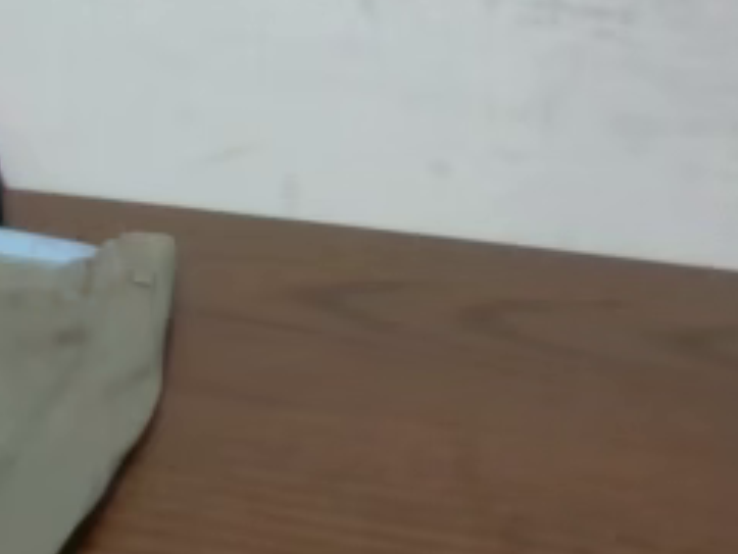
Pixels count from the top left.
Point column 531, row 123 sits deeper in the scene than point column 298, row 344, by 105 millimetres.
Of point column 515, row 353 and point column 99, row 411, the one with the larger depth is point column 515, row 353.
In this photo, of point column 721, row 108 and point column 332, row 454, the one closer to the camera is point column 332, row 454.
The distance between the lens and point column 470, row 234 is 624 millimetres.
